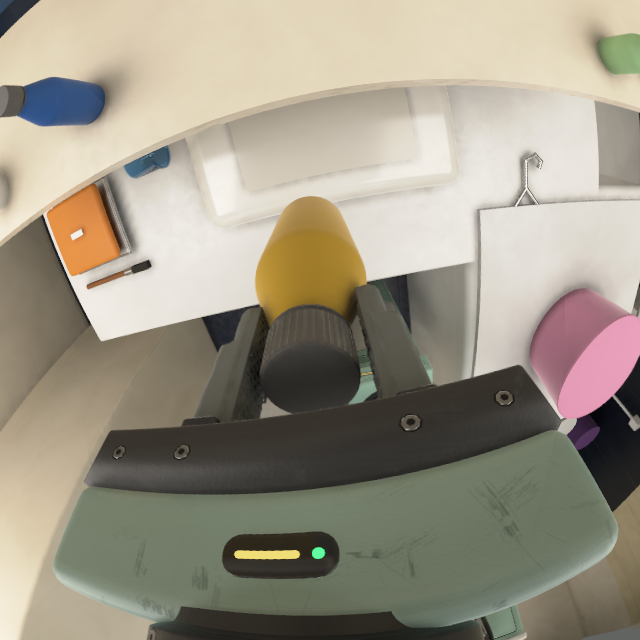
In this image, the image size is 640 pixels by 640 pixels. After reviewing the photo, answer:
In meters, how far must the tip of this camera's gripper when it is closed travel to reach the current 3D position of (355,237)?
0.68

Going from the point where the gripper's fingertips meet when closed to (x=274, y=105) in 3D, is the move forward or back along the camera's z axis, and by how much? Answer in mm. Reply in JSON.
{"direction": "forward", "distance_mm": 162}

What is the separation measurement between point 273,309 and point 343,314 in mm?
30

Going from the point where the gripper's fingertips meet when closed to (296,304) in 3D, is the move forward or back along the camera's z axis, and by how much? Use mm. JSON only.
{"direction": "back", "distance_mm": 28}

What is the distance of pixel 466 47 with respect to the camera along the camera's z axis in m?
0.25

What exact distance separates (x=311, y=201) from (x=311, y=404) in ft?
0.61

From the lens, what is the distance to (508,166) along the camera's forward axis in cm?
67.9

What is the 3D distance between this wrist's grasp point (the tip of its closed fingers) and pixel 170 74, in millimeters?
356

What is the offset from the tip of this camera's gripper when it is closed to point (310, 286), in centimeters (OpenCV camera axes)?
(0.0, -1.1, -2.3)

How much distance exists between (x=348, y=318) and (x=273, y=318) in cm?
3.2

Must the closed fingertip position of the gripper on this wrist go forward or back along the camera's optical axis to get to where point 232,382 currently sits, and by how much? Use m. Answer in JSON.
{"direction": "back", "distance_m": 0.050}

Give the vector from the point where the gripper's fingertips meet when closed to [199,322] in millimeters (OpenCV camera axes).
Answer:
(-738, 18, 1671)

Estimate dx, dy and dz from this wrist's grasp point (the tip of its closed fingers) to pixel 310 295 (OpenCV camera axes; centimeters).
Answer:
(0.0, -0.7, -2.6)

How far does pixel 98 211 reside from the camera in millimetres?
637

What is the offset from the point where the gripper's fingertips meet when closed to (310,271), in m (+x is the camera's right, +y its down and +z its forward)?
(0.000, -0.018, -0.017)

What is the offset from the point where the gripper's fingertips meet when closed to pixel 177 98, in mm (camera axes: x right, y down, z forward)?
(-166, -260, 126)

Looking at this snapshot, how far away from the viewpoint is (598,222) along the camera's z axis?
28.43 inches

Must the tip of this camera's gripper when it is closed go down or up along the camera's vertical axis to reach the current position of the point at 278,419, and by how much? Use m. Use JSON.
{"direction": "down", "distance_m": 0.025}

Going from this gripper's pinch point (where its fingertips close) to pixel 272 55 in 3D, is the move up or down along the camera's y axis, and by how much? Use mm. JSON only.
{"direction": "up", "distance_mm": 296}

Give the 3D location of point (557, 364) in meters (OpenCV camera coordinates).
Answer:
(0.761, 0.143, 0.792)
